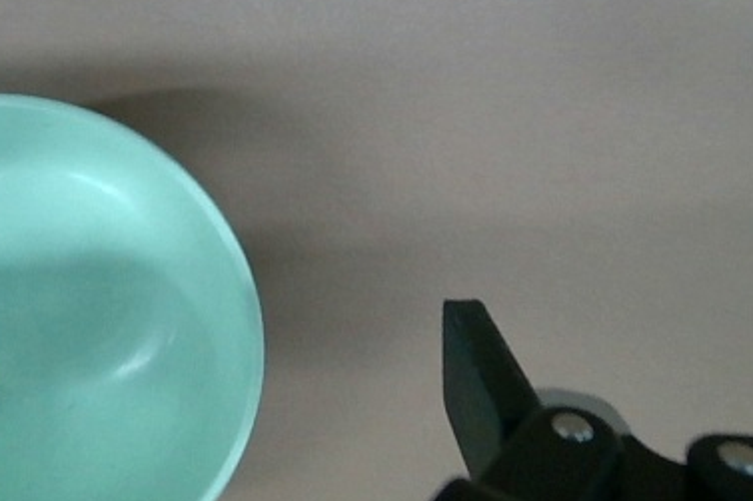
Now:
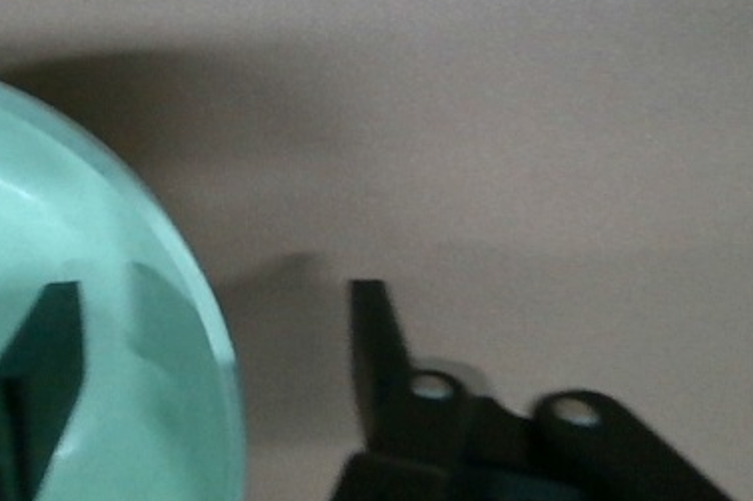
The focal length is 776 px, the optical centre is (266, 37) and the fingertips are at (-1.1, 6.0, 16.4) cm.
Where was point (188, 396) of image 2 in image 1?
[225, 331]
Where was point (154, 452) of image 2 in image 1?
[206, 368]
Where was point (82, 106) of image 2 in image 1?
[148, 125]
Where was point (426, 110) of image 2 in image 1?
[394, 130]
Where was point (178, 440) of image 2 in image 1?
[222, 359]
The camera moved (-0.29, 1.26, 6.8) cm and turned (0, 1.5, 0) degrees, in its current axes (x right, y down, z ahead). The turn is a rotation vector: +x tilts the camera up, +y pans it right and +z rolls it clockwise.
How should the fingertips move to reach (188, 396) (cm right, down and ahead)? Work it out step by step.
In image 1: (225, 331)
Lens distortion: small
Without the rotation = (225, 331) rotated by (0, -1.5, 0) degrees = (205, 332)
Shift in y = 332 - 396 = -64 px
Pixels from centre = 332 - 37 = 295 px
Depth = (focal length * move down - pixels from centre * move ahead) / shift = (776 * 1.26 - 295 * 6.8) / (-64) = (977.76 - 2006) / (-64) = -1028.24 / (-64) = 16.1 cm
Right of the camera = (x - centre x) * depth / focal length = (188 - 266) * 16.1 / 776 = -1.6 cm
Down from the camera = (y - centre y) * depth / focal length = (396 - 37) * 16.1 / 776 = 7.4 cm
From the fingertips = (right, down, depth) - fingertips = (-1.6, 7.4, 16.1) - (-1.1, 6.0, 16.4) = (-0.5, 1.4, -0.3) cm
Is that point where the fingertips would close? maybe
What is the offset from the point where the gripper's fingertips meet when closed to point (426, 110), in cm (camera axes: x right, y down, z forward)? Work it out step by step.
In image 1: (394, 130)
Lens distortion: small
Without the rotation = (394, 130) rotated by (0, -1.5, 0) degrees = (373, 130)
Shift in x = 373 - 426 = -53 px
Pixels from centre = 373 - 266 = 107 px
Depth = (focal length * move right - pixels from centre * move ahead) / shift = (776 * (-0.29) - 107 * 6.8) / (-53) = (-225.04 - 727.6) / (-53) = -952.64 / (-53) = 18.0 cm
Right of the camera = (x - centre x) * depth / focal length = (426 - 266) * 18.0 / 776 = 3.7 cm
Down from the camera = (y - centre y) * depth / focal length = (110 - 37) * 18.0 / 776 = 1.7 cm
From the fingertips = (right, down, depth) - fingertips = (3.7, 1.7, 18.0) - (-1.1, 6.0, 16.4) = (4.8, -4.3, 1.6) cm
Is that point where the fingertips would close? no
